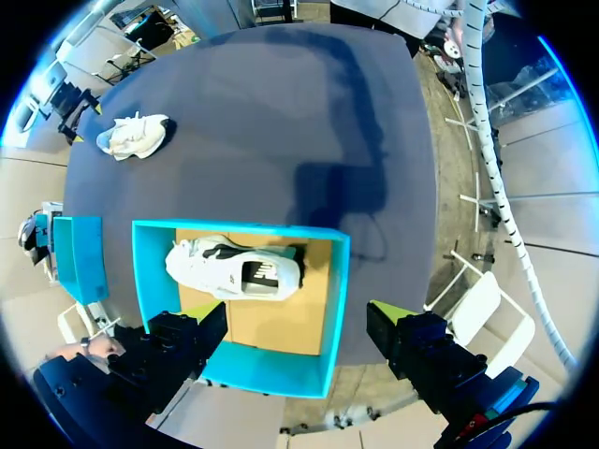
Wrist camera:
Question: Which is nearest the camera out of the point at <198, 383> and the point at <253, 253>? Reply in plain English.
Answer: It's the point at <253, 253>.

Question: How far away from the viewer does the point at <451, 287> sit? No need to be exact. Reply in plain English.
Answer: Estimated at 1.10 metres.

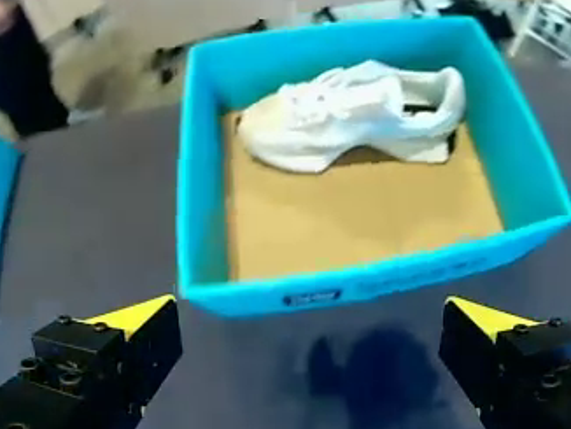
Question: Which is nearest the camera out of the point at <387, 246> and the point at <375, 282>? Reply in plain English.
Answer: It's the point at <375, 282>.

Question: How far away from the viewer does the point at <35, 307> sit? No need to be exact. Reply in plain English.
Answer: Estimated at 0.45 metres.

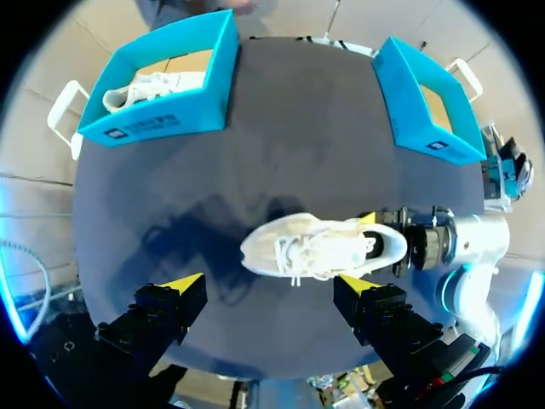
Question: How far away from the viewer does the point at <370, 259> sit? No need to be exact. Reply in plain English.
Answer: Estimated at 0.29 metres.

